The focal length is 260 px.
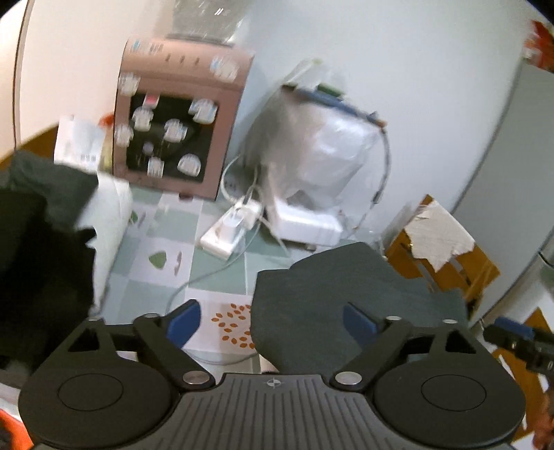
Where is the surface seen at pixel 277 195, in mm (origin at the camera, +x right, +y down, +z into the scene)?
(8, -94, 525)

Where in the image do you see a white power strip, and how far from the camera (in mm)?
(230, 227), 435 mm

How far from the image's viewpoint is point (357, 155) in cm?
42.4

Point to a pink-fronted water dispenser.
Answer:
(176, 128)

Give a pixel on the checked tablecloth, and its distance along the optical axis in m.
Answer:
(155, 297), 0.357 m

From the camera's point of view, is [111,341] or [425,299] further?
[425,299]

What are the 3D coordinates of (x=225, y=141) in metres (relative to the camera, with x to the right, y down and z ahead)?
(-0.101, -0.211, 0.514)

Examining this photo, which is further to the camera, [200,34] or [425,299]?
[200,34]

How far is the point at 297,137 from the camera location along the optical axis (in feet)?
1.429

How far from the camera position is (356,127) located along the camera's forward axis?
401 mm

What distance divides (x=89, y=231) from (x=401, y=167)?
947 mm

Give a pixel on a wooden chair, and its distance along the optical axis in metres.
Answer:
[446, 263], 0.778 metres

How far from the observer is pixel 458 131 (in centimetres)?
76.4

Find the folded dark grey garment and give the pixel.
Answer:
[346,297]

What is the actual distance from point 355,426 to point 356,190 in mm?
928

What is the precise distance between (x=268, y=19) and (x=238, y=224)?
1.898ft

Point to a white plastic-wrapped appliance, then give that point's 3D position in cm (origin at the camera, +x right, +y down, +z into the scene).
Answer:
(322,165), at (8.3, -13.0, 43.1)

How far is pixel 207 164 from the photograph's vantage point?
0.543m

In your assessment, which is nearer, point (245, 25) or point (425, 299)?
point (425, 299)

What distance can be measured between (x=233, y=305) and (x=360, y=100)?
2.278 ft

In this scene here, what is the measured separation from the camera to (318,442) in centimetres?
4.1

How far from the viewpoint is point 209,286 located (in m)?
0.407

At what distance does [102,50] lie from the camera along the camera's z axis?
473 millimetres
